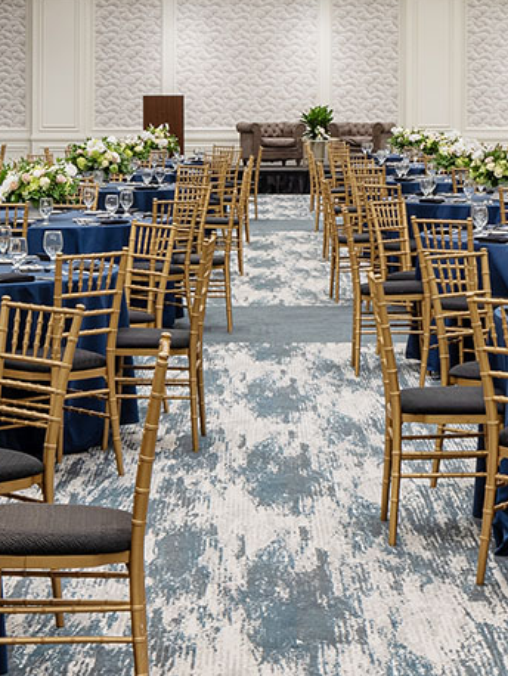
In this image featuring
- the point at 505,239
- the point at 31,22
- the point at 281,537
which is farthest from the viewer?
the point at 31,22

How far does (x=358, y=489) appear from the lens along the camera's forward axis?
592 cm

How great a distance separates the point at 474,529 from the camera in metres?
5.42

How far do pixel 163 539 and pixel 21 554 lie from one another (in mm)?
1739

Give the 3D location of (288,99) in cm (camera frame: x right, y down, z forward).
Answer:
(52, -360, 2153)

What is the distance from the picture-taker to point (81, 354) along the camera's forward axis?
6392mm

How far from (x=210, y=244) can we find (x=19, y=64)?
14730mm

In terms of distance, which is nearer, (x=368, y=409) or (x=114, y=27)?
(x=368, y=409)

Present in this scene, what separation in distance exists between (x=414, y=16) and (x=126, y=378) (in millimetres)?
15021

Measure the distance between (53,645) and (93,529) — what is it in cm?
77

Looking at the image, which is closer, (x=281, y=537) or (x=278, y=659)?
(x=278, y=659)

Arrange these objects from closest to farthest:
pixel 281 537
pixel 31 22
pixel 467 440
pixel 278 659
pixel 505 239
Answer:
pixel 278 659, pixel 281 537, pixel 467 440, pixel 505 239, pixel 31 22

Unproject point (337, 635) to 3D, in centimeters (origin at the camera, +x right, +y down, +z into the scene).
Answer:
(25, 89, 433)

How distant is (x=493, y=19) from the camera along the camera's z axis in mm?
21140

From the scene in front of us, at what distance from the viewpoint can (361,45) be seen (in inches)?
839

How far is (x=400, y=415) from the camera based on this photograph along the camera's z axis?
521cm

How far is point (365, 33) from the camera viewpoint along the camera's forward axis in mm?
21267

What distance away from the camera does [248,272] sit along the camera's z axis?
12924 millimetres

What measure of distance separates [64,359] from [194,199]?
6.15 metres

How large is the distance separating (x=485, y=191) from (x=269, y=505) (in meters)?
6.66

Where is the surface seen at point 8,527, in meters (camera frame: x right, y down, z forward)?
(-0.62, 0.48, 3.63)

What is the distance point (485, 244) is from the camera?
8313mm

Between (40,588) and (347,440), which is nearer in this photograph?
(40,588)
